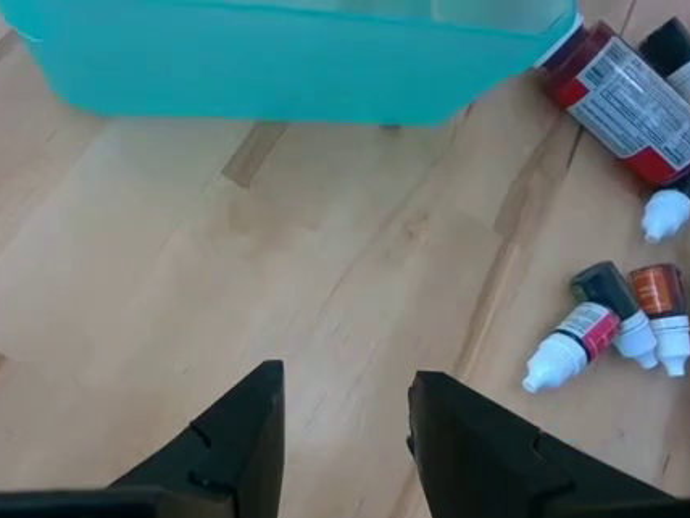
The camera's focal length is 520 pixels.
### How much more must the gripper move forward for its fingers to be level with the red bottle?
Around 15.1 cm

### Please report the distance between the lens and the translucent teal tray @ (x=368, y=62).
Around 18.1 cm

### For the translucent teal tray, what's the left/right correction for the gripper?
1.1 cm to the right

### Estimate the sideways and vertical offset of the red bottle from the gripper's line of sight.
12.1 cm to the right and 6.4 cm up

